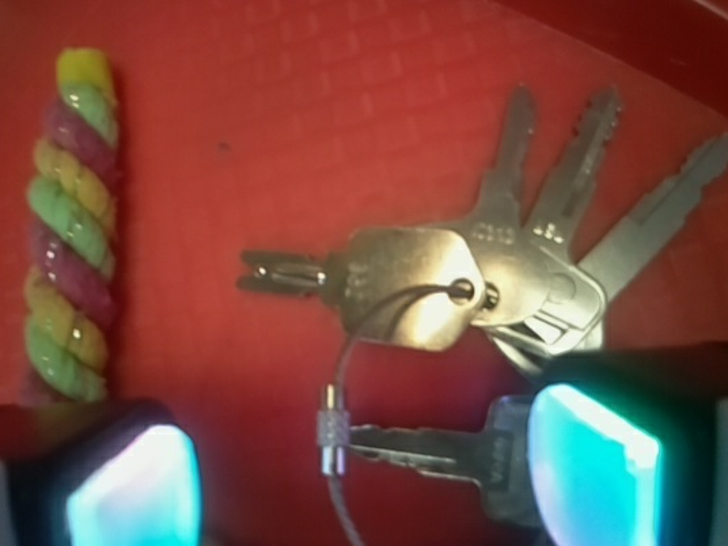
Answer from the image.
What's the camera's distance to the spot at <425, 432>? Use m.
0.085 meters
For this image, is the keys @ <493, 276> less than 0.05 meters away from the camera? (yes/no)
no
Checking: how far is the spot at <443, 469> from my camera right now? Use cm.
8.4 centimeters
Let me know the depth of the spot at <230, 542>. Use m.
0.096 meters
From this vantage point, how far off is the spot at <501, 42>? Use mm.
94 millimeters
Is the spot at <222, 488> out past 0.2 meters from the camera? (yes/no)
no
